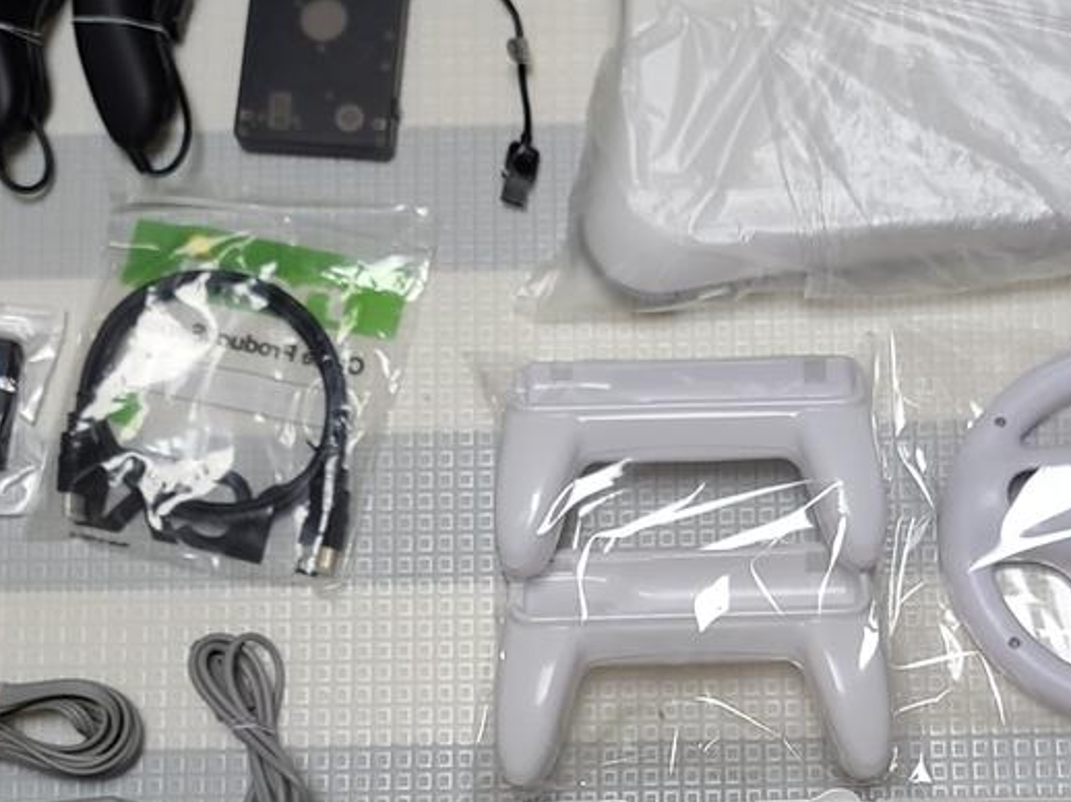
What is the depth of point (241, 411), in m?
0.894
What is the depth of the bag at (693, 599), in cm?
87.6
